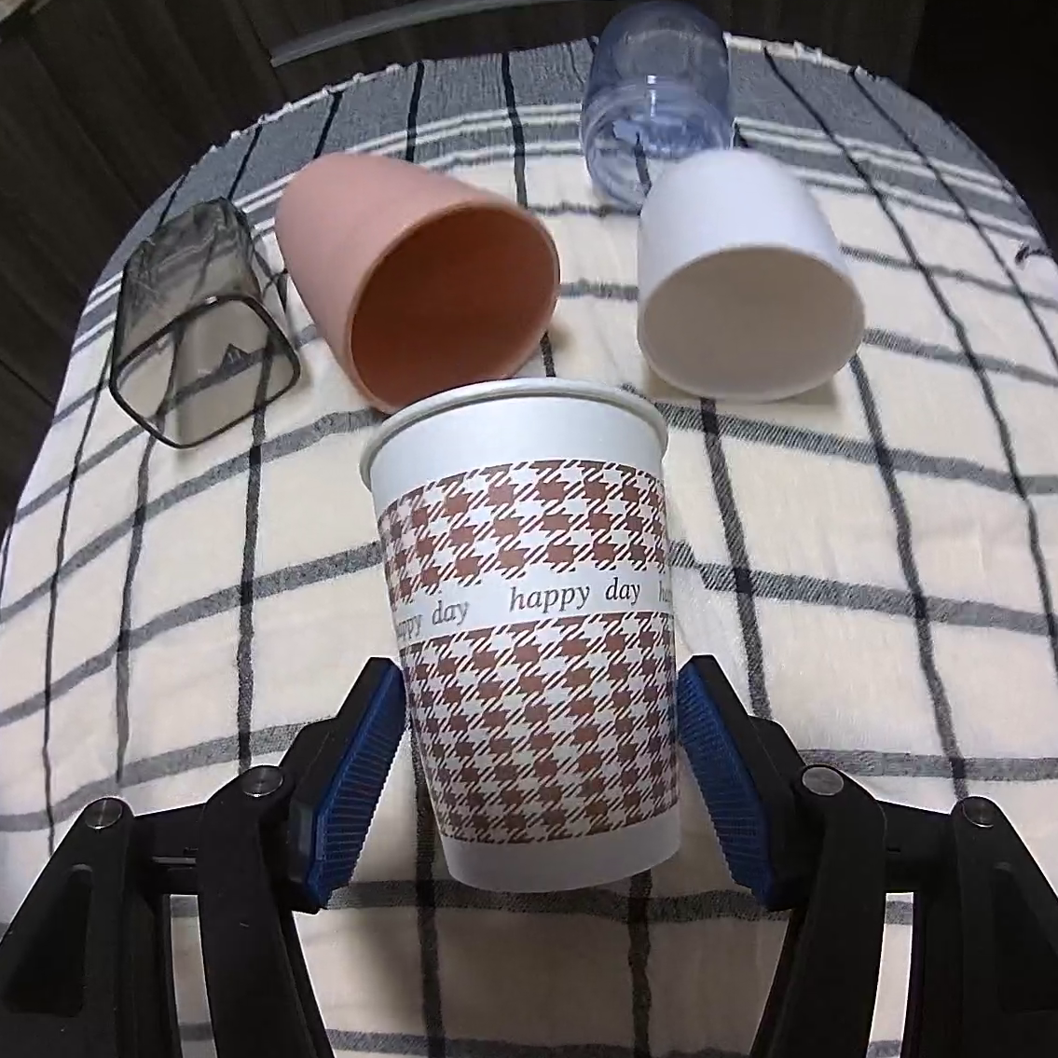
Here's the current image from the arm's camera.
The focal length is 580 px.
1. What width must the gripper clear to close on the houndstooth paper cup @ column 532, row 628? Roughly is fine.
approximately 5 centimeters
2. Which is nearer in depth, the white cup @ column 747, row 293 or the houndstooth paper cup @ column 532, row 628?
the houndstooth paper cup
